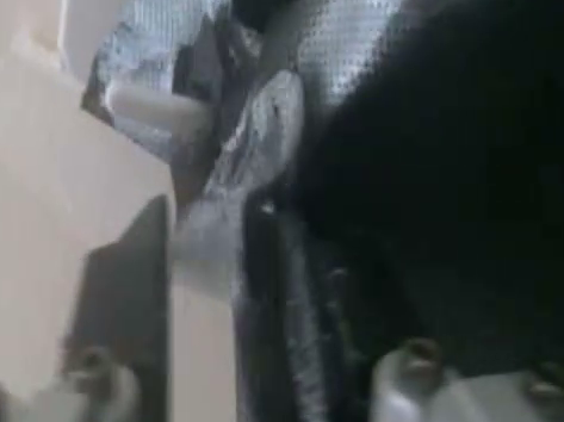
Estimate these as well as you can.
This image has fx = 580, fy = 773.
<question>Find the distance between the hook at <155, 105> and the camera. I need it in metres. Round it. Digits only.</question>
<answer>0.11</answer>
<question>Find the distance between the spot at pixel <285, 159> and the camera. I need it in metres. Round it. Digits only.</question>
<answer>0.11</answer>
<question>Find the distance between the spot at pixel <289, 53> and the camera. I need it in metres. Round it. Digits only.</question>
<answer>0.11</answer>
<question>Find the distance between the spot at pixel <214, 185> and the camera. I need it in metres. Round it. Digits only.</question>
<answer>0.12</answer>
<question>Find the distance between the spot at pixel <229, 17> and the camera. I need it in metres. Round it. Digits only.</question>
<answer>0.12</answer>
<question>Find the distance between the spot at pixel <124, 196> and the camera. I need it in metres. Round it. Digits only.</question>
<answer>0.18</answer>
